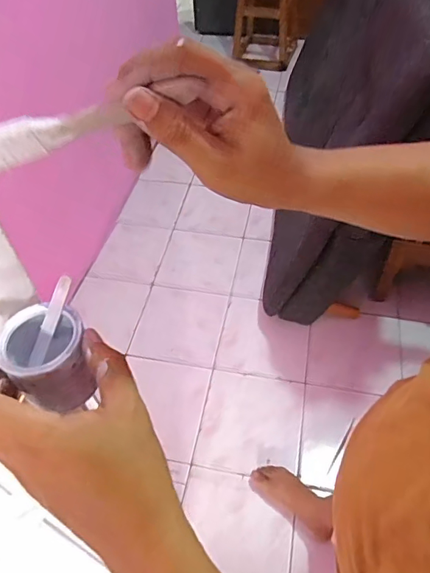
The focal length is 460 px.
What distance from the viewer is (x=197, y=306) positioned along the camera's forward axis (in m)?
1.787

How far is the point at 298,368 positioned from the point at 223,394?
261 millimetres

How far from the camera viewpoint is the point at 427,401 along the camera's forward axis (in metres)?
0.365

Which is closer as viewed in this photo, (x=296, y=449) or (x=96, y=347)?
(x=96, y=347)

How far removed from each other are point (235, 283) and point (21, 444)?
1.447 metres

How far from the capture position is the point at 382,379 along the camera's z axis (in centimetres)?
155.7

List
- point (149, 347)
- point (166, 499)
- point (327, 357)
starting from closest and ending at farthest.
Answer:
point (166, 499)
point (327, 357)
point (149, 347)

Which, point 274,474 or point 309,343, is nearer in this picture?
point 274,474

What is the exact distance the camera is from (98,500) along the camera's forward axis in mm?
270

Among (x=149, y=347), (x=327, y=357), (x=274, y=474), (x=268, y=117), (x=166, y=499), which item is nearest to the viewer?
(x=268, y=117)

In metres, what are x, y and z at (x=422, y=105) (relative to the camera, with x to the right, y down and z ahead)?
(0.754, -0.659, 1.603)

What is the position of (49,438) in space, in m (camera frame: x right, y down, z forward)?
(-0.090, 0.082, 0.266)

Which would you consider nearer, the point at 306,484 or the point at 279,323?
the point at 306,484

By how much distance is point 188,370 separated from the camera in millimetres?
1587

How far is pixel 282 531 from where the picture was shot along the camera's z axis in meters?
1.358

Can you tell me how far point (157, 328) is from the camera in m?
1.886

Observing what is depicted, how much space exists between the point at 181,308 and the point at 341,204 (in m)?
1.544

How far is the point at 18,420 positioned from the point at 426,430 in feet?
0.925

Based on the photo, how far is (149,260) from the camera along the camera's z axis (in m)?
1.799

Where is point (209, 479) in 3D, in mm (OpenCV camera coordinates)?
(-14, 557, 1421)

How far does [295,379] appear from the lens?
5.057 feet

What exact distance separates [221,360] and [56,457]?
4.301 feet

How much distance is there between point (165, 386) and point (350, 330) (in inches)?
26.32
